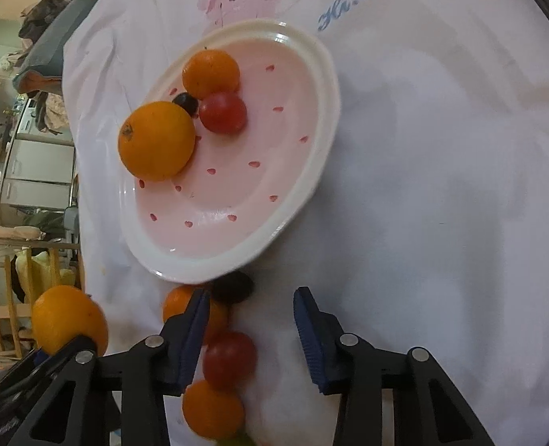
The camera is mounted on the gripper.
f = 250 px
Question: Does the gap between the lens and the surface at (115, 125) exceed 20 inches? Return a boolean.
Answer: False

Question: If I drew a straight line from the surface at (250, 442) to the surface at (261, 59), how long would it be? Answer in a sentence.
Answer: The distance of the surface at (250, 442) from the surface at (261, 59) is about 10.5 inches.

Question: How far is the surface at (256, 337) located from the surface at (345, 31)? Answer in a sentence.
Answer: The direct distance between the surface at (256, 337) and the surface at (345, 31) works out to 7.7 inches.

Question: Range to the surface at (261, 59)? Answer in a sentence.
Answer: The depth of the surface at (261, 59) is 5.9 inches.

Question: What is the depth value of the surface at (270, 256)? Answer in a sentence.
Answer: From the lens, the surface at (270, 256) is about 5.3 inches away.

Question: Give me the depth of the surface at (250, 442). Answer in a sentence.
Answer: Along the camera's viewing axis, the surface at (250, 442) is 4.5 inches out.

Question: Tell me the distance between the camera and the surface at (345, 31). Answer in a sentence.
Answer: The distance between the lens and the surface at (345, 31) is 4.5 inches.

